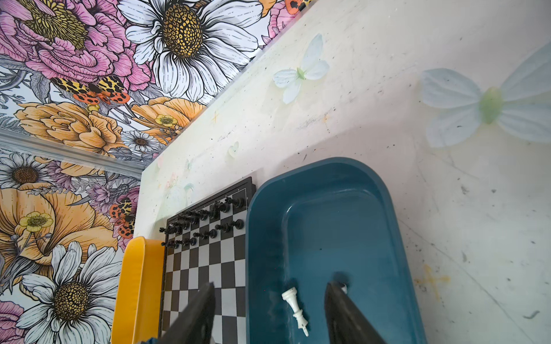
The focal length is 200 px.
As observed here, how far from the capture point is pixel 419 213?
193mm

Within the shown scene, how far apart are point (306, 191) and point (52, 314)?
0.845 meters

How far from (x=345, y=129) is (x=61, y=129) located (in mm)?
842

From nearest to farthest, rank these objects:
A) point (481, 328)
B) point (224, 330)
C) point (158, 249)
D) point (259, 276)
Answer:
point (481, 328) < point (259, 276) < point (224, 330) < point (158, 249)

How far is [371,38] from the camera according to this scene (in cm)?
27.8

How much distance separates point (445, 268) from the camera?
172 mm

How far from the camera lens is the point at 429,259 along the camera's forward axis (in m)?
0.180

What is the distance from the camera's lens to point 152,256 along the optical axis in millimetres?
447

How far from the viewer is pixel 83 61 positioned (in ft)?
1.430

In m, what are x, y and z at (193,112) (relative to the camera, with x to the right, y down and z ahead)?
(-0.260, -0.172, 0.614)

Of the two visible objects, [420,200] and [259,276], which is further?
[259,276]

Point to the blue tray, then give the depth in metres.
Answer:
(387, 208), 0.152 metres

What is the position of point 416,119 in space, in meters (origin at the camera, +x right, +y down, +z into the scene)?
(0.151, -0.052, 0.217)

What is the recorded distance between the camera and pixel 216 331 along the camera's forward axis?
0.975 ft

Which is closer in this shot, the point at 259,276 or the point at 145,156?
the point at 259,276

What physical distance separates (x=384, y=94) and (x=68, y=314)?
0.975 metres

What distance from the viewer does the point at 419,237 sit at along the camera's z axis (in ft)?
0.619

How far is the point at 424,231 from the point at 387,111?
0.130m
